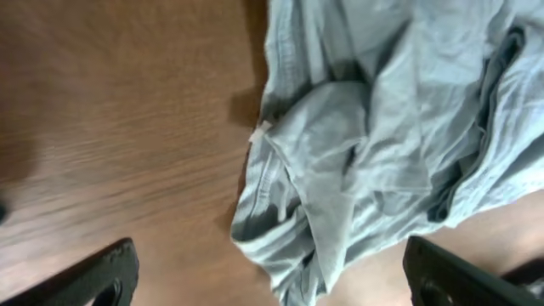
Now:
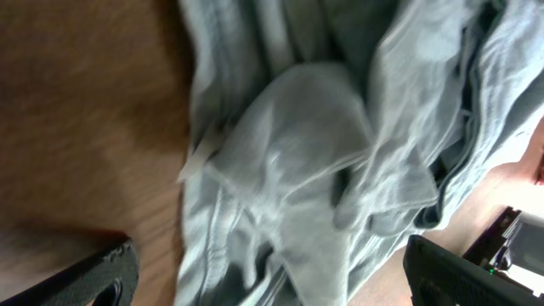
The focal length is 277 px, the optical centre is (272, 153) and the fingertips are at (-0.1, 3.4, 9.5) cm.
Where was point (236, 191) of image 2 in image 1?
[280, 153]
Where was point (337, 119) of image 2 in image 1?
[347, 119]
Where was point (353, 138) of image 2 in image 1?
[354, 132]
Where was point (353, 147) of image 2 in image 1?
[353, 137]
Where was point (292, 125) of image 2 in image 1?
[319, 119]
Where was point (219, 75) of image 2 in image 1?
[279, 85]
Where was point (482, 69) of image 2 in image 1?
[500, 94]
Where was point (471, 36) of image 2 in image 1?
[494, 67]
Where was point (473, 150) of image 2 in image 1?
[483, 161]
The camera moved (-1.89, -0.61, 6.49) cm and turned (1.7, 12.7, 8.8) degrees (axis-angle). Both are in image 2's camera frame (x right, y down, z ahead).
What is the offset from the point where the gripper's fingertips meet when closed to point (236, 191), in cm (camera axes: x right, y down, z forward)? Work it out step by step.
In image 1: (280, 153)
Lens distortion: small
With the camera's turn undone = (280, 153) rotated by (-1.7, -12.7, -8.8) degrees = (219, 165)
Parallax in y = 165 − 191 = -26 px
Pixels from centre = 165 − 153 = 12 px
Depth = (focal length × move down − pixels from centre × move ahead) ÷ parallax = (277 × (-0.61) − 12 × 6.49) ÷ (-26) = (-168.97 − 77.88) ÷ (-26) = -246.85 ÷ (-26) = 9.5 cm
Right of the camera = (x − centre x) × depth ÷ focal length = (236 − 272) × 9.5 ÷ 277 = -1.2 cm
Down from the camera = (y − centre y) × depth ÷ focal length = (191 − 153) × 9.5 ÷ 277 = 1.3 cm
Offset = (right, down, depth) − fingertips = (-1.2, 1.3, 9.5) − (-0.1, 3.4, 9.5) = (-1.1, -2.1, 0.0) cm
Between the fingers? no
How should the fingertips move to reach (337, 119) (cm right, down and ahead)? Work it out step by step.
In image 1: (347, 119)
Lens distortion: small
With the camera's turn undone = (347, 119) rotated by (-1.7, -12.7, -8.8) degrees = (279, 122)
Parallax in x = 279 − 337 = -58 px
Pixels from centre = 279 − 272 = 7 px
Depth = (focal length × move right − pixels from centre × move ahead) ÷ parallax = (277 × (-1.89) − 7 × 6.49) ÷ (-58) = (-523.53 − 45.43) ÷ (-58) = -568.96 ÷ (-58) = 9.8 cm
Right of the camera = (x − centre x) × depth ÷ focal length = (337 − 272) × 9.8 ÷ 277 = 2.3 cm
Down from the camera = (y − centre y) × depth ÷ focal length = (119 − 153) × 9.8 ÷ 277 = -1.2 cm
Offset = (right, down, depth) − fingertips = (2.3, -1.2, 9.8) − (-0.1, 3.4, 9.5) = (2.4, -4.6, 0.3) cm
Between the fingers? no
